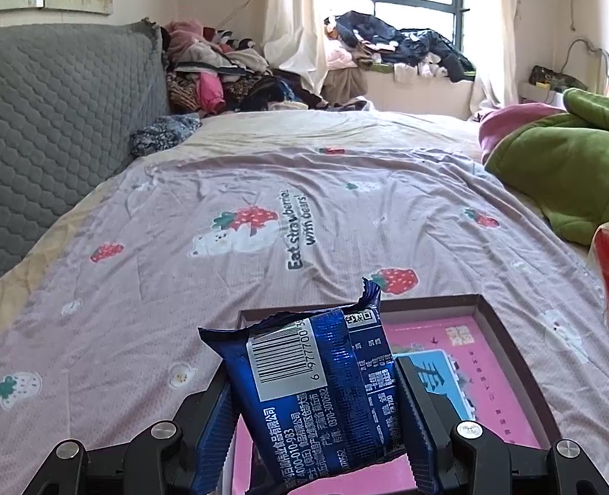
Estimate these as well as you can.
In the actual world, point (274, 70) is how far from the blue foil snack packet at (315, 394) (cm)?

It's about 230.5 cm.

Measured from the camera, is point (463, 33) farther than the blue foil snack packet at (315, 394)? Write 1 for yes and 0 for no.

1

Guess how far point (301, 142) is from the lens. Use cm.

Roughly 109.8 cm from the viewpoint.

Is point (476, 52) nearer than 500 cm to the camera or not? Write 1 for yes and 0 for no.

1

